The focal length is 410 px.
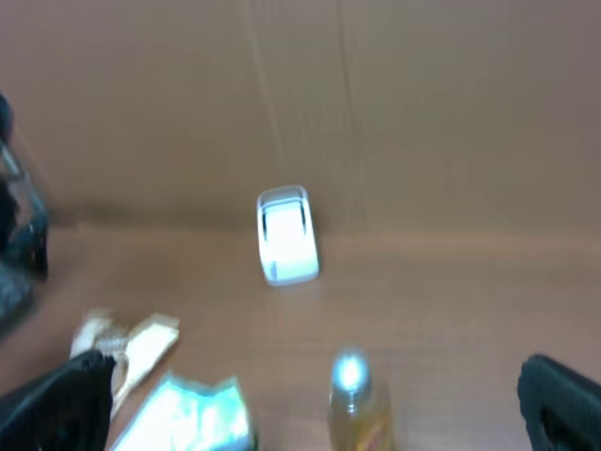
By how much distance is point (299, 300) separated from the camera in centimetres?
63.2

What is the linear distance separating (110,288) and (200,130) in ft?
1.094

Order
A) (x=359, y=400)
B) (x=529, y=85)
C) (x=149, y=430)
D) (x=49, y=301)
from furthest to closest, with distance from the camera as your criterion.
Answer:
(x=49, y=301) > (x=529, y=85) > (x=149, y=430) > (x=359, y=400)

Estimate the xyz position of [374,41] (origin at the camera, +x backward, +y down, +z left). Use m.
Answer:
(-0.565, -0.259, -0.106)

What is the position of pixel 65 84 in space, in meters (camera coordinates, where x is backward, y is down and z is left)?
(-0.816, -0.276, 0.457)

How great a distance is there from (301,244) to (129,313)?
311mm

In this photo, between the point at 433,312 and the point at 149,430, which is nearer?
the point at 149,430

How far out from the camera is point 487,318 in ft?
1.706

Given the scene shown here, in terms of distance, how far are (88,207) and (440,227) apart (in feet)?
2.684

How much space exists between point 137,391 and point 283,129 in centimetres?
45.2

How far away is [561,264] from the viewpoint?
0.571 meters

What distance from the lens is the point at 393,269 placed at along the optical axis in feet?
2.103

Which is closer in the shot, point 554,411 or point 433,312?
point 554,411

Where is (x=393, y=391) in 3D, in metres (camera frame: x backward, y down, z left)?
(-0.466, 0.193, -0.109)

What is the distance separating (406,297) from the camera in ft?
1.919

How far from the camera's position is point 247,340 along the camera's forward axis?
1.918 feet

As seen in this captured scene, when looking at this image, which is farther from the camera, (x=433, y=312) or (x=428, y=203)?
(x=428, y=203)

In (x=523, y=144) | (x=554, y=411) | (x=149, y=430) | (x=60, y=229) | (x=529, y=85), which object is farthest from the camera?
(x=60, y=229)

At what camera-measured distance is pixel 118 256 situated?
861 mm

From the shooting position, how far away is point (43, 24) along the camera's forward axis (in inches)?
29.70

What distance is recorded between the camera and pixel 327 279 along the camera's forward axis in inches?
25.90

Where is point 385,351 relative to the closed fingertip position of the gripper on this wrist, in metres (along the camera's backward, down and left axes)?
(-0.420, 0.127, -0.103)

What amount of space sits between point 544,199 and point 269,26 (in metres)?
0.497

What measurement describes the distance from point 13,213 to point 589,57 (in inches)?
27.56

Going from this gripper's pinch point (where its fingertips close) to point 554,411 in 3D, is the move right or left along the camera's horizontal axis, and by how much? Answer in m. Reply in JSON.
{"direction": "right", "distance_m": 0.045}

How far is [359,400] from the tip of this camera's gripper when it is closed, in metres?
0.240

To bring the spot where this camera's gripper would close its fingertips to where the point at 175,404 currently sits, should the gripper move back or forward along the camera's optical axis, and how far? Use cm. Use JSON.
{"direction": "forward", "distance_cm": 38.8}
